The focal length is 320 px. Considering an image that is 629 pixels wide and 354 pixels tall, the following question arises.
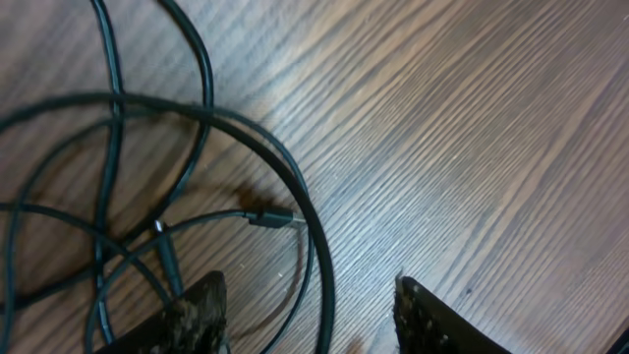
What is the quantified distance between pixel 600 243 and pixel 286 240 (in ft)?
0.832

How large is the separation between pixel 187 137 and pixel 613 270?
342 millimetres

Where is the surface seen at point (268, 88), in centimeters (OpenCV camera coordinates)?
(-2.4, -4.6, 16.3)

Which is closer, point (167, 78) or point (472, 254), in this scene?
point (167, 78)

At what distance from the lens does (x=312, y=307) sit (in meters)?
0.194

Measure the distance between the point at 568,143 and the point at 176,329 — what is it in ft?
0.876

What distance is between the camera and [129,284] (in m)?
0.164

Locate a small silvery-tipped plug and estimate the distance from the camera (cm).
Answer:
[280, 218], 17.2 cm

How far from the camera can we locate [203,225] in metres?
0.168

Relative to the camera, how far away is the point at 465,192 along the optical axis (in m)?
0.207

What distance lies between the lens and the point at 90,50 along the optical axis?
0.141 metres

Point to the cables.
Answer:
[294, 187]

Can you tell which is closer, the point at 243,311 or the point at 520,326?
the point at 243,311

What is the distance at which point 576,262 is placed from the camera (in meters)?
0.248

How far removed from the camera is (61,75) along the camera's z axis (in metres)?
0.139

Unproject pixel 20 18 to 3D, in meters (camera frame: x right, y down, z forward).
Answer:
(-0.123, -0.066, 0.132)

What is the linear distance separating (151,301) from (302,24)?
0.164 m

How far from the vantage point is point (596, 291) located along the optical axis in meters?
0.261

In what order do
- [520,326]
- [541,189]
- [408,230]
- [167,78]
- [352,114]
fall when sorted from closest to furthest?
[167,78] → [352,114] → [408,230] → [541,189] → [520,326]
